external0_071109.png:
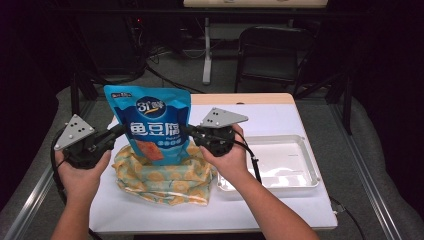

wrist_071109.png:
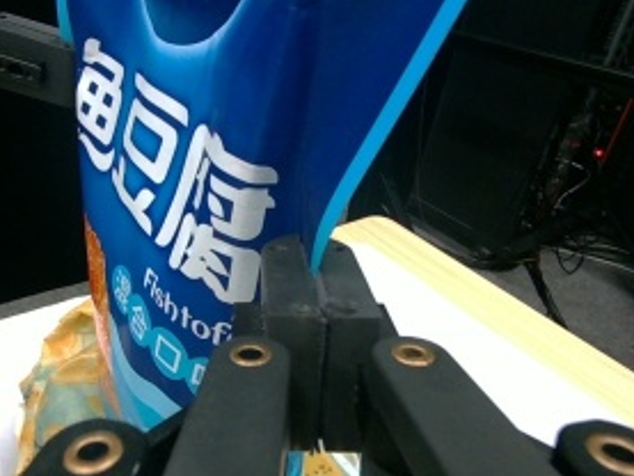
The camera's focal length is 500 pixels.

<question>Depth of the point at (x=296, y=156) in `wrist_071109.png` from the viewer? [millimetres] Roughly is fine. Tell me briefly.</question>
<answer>97 mm, roughly.</answer>
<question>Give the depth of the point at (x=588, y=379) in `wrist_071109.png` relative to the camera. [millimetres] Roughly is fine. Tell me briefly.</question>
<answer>It's about 478 mm away.</answer>
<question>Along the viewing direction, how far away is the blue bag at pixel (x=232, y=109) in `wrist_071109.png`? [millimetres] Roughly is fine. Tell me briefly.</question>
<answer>That's 99 mm.</answer>
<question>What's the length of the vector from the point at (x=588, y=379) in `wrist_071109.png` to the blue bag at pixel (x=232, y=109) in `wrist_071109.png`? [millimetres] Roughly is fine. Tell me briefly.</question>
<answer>That's roughly 485 mm.</answer>
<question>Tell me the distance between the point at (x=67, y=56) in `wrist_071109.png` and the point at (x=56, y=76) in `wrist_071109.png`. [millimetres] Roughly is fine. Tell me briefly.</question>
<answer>10 mm</answer>
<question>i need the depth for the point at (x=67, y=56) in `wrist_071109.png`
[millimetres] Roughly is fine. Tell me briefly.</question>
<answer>That's 176 mm.</answer>
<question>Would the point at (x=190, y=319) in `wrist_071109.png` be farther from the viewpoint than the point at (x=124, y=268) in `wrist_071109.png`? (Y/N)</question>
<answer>N.</answer>
